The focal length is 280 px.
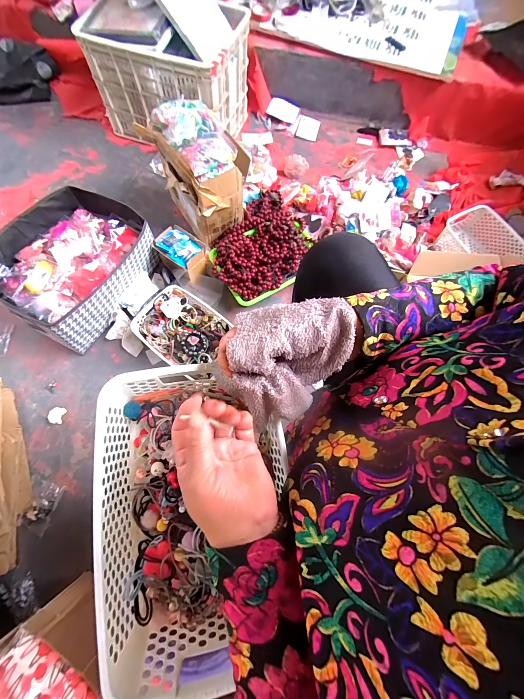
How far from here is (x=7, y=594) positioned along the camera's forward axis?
23.01 inches

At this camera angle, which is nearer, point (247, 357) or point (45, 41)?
point (247, 357)

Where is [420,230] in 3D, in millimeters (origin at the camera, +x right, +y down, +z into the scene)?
(594, -445, 1104)

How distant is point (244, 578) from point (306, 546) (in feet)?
0.167

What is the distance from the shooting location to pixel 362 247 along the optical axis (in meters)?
0.443

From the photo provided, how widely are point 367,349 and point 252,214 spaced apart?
2.863ft

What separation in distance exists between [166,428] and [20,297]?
29.23 inches

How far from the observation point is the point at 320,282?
1.551 ft

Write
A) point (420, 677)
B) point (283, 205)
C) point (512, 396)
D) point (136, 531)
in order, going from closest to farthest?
point (420, 677) → point (512, 396) → point (136, 531) → point (283, 205)

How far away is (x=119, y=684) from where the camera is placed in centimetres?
22.3

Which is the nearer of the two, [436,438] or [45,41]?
[436,438]

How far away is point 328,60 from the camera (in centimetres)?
119.9

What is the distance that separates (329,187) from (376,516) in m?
1.097

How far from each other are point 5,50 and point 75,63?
0.905 ft

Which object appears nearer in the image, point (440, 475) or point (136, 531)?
point (440, 475)

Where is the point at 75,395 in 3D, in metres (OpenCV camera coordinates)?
(-0.554, 0.139, 0.775)

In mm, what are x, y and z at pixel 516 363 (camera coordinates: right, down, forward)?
(163, 10, 188)

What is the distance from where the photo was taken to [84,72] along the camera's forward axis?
140.0 centimetres

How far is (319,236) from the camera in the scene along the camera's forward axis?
0.994 metres

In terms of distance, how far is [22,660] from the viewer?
404 mm

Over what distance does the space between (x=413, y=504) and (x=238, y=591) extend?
138 mm

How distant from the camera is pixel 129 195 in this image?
107.2 cm

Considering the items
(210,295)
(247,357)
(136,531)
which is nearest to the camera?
(247,357)
